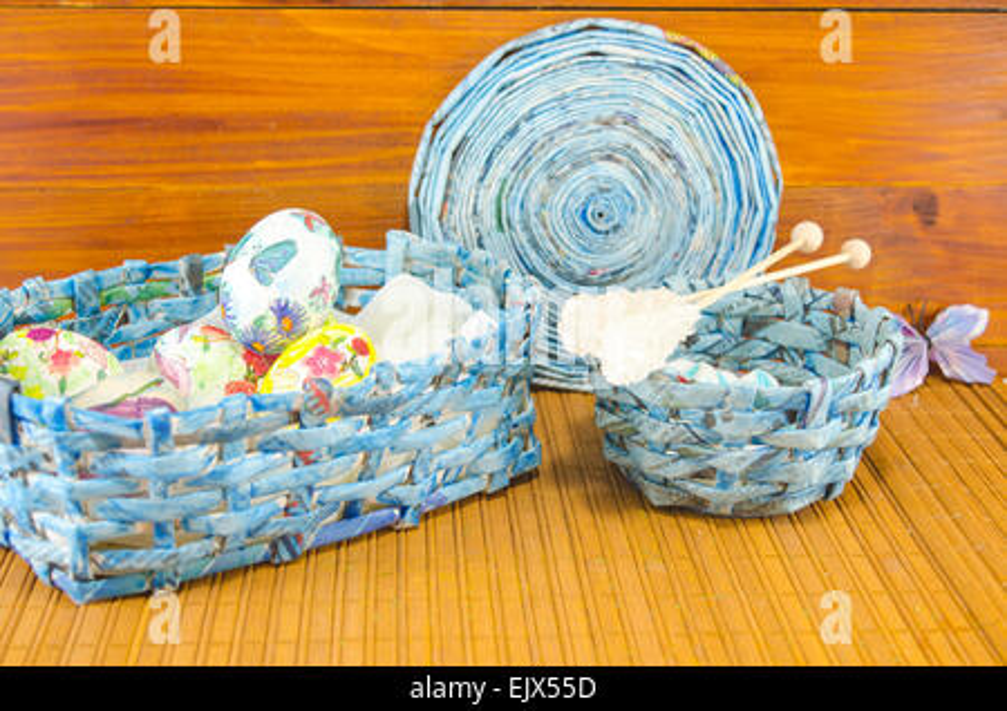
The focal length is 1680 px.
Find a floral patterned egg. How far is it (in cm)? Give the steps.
Location: (280, 280)
Opposite edges: (247, 345), (314, 213)
Apparent span = sqrt((314 - 247)**2 + (345 - 213)**2) = 148 px
True span ~ 6.3 cm
Depth = focal length * true span / apparent span = 1680 * 6.3 / 148 = 71.5 cm
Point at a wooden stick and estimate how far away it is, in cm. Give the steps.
Location: (846, 256)
Opposite edges: (692, 300), (869, 249)
Apparent span = sqrt((869 - 692)**2 + (300 - 249)**2) = 184 px
True span ~ 8.4 cm
Depth = focal length * true span / apparent span = 1680 * 8.4 / 184 = 76.7 cm
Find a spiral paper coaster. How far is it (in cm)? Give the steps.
Location: (598, 168)
Opposite edges: (415, 173), (777, 164)
Apparent span = sqrt((777 - 415)**2 + (173 - 164)**2) = 362 px
True span ~ 17.7 cm
Depth = focal length * true span / apparent span = 1680 * 17.7 / 362 = 82.1 cm
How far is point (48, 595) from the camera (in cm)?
66.4
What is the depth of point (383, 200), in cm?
83.9
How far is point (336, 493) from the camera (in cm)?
67.5
